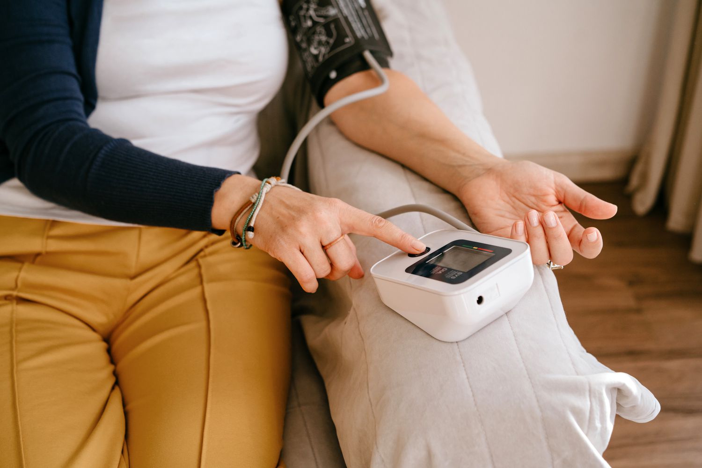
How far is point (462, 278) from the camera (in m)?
0.509
